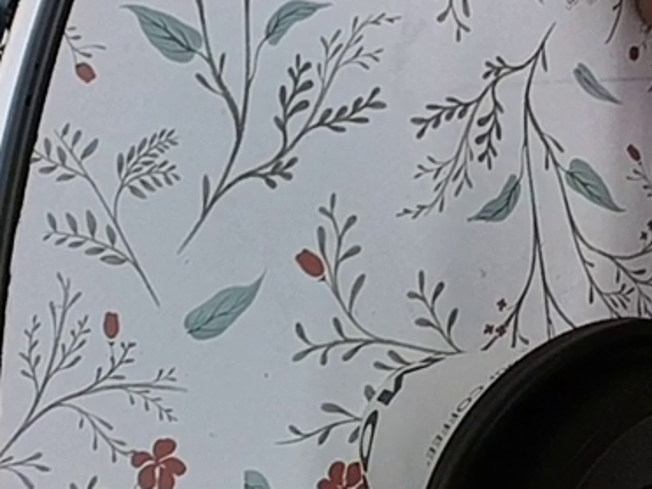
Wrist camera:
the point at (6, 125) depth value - 18.0 centimeters
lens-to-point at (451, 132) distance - 20.7 centimeters
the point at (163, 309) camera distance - 18.5 centimeters
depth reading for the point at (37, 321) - 17.7 centimeters
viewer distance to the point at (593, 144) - 21.7 centimeters
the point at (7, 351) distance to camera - 17.5 centimeters
